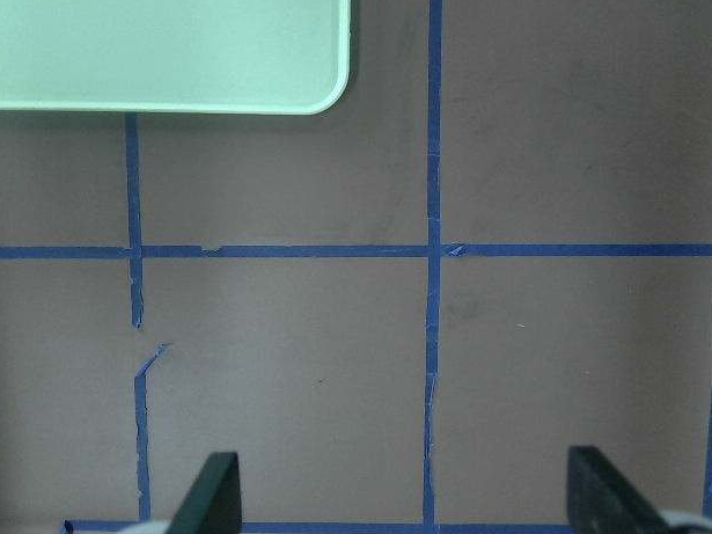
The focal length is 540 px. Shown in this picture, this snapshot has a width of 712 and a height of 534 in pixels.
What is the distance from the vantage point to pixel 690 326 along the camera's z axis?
1.434ft

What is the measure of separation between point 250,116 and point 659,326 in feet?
1.221

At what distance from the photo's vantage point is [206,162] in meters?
0.431

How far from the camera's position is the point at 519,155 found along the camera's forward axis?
1.397 ft

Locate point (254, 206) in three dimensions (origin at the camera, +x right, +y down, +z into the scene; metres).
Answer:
(-0.082, -0.049, 0.434)

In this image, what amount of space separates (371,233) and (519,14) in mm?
204

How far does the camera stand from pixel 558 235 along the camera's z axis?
1.416 ft

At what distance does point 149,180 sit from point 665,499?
1.660ft

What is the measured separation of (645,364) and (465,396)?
0.150 metres

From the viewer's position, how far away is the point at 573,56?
1.367 feet

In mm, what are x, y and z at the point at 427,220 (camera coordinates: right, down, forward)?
(58, -37, 432)

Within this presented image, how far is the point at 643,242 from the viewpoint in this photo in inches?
16.97

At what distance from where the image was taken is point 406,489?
456 mm

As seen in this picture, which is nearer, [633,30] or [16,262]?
[633,30]

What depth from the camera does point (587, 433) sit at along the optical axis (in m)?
0.448

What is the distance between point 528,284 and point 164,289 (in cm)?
29.7

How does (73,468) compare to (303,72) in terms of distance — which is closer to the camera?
(303,72)

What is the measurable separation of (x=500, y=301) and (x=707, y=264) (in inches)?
6.67

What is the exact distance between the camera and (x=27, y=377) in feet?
1.483

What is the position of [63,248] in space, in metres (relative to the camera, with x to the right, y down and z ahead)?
(-0.240, -0.015, 0.440)
